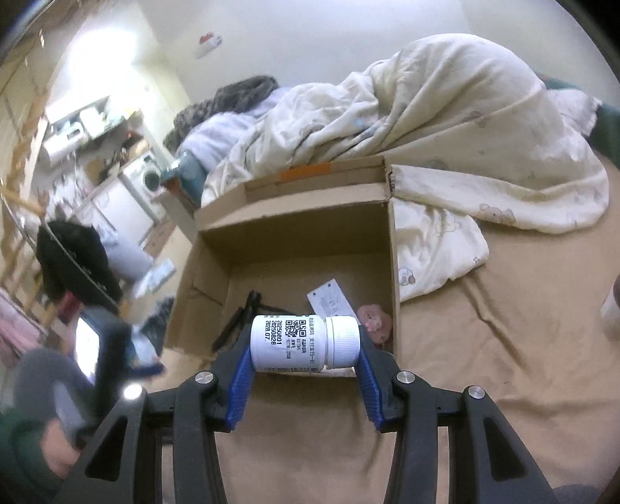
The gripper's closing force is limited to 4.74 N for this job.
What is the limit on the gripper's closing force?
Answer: 4.74 N
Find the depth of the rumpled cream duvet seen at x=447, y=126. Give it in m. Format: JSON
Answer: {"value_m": 0.353}
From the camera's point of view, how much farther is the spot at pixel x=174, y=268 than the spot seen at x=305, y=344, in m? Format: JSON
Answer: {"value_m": 1.486}
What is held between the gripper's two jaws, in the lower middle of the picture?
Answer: It is a small white plastic bottle with a ridged cap.
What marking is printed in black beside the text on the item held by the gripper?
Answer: A square QR-style code
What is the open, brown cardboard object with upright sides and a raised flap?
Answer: Box
